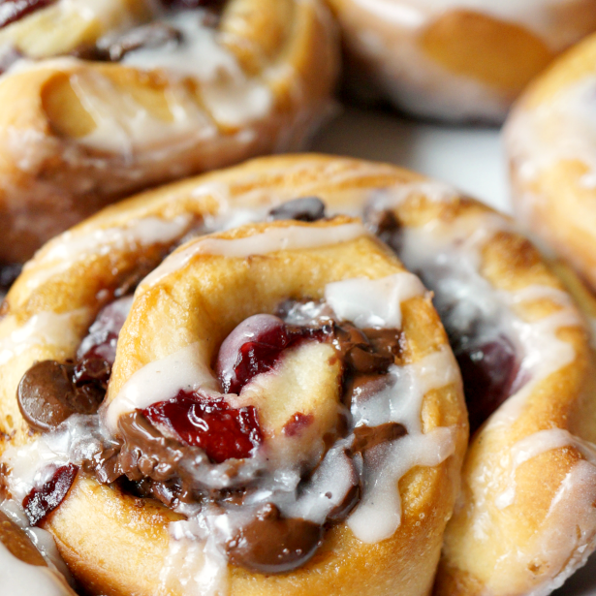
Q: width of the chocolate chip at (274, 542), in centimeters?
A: 1
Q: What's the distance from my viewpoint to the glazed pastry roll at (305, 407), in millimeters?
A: 161
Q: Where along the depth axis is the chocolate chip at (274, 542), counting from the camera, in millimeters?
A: 156
